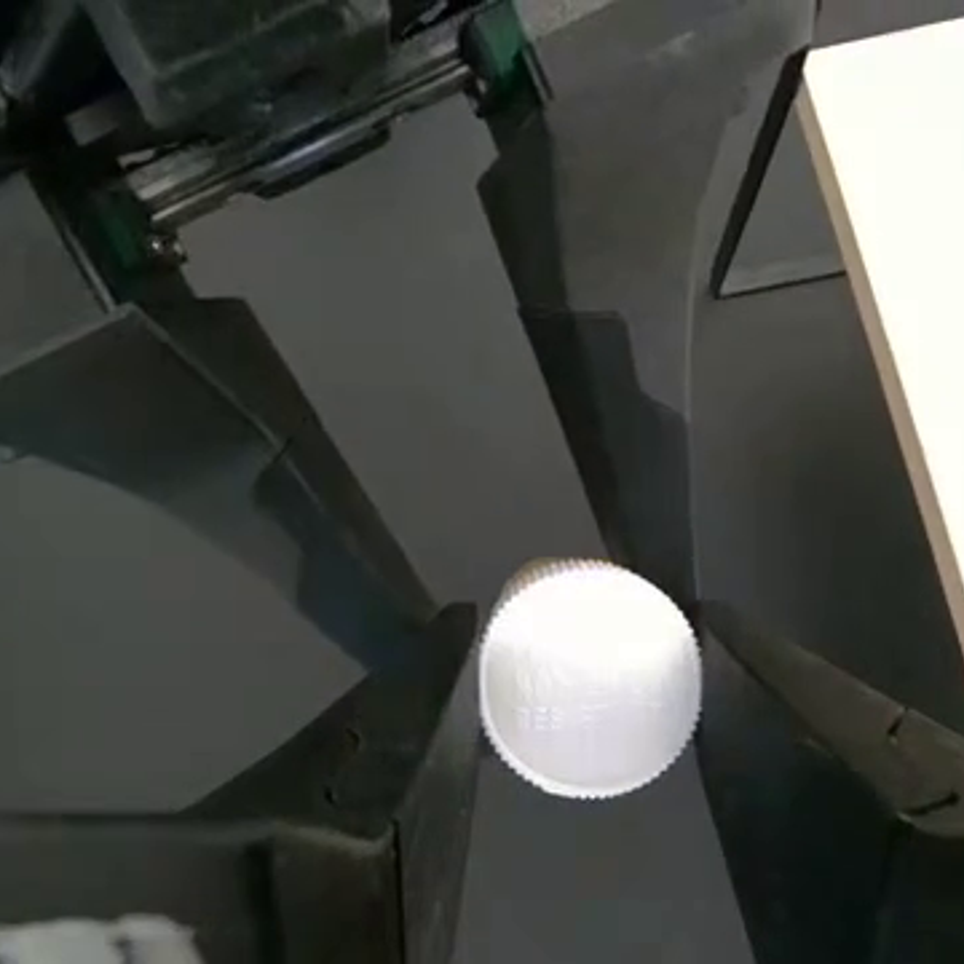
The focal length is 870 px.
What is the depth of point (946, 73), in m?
0.232
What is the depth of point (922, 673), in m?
0.336
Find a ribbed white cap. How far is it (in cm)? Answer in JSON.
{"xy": [590, 678], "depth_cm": 10.0}
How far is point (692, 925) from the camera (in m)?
0.324
